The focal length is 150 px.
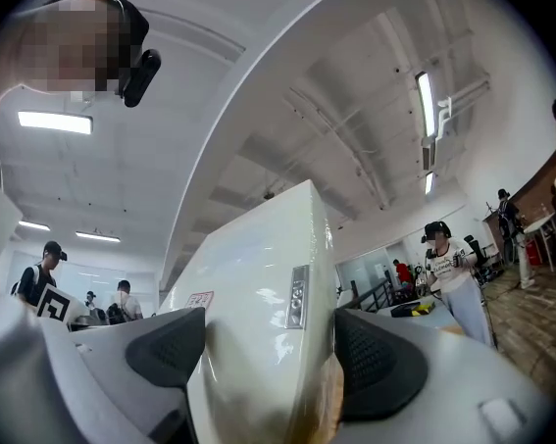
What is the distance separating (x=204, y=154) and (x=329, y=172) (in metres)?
3.035

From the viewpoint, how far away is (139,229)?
3.457m

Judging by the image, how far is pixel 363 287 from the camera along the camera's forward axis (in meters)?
5.845

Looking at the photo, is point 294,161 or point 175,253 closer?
point 175,253

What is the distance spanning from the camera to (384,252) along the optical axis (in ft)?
18.094

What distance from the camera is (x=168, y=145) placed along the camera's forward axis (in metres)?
1.937

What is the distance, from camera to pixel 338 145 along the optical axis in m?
2.643

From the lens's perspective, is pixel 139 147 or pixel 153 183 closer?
pixel 139 147

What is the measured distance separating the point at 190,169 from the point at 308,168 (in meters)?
2.355

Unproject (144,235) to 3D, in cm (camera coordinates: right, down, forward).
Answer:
(-424.1, 35.9, 365.9)

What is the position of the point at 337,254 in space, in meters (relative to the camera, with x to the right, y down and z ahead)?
(2.503, 1.314, 5.879)

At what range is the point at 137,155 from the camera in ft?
6.015

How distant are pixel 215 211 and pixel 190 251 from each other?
8.576ft

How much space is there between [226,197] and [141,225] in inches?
111.89

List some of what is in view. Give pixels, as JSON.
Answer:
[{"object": "board", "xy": [256, 274]}]

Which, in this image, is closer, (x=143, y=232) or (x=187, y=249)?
(x=143, y=232)

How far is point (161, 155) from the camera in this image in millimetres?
2021

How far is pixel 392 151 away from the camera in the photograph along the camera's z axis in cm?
269.9
